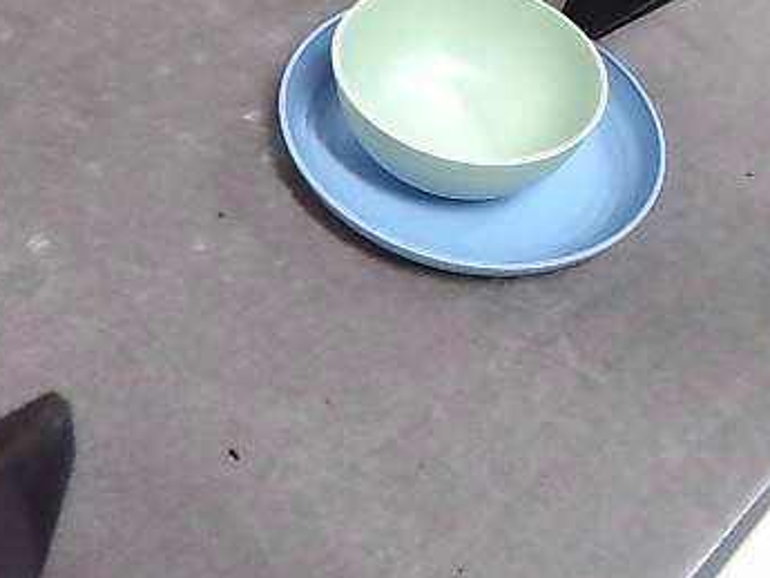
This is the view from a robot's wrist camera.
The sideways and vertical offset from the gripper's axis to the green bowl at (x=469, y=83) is 1.0 cm right and 7.8 cm down.
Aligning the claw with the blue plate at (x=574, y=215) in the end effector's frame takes 6.1 cm right and 12.6 cm down.
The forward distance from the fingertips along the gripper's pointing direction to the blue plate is 36.1 cm.
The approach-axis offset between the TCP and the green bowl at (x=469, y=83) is 43.5 cm.
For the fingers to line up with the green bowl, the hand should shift 1.0 cm right.
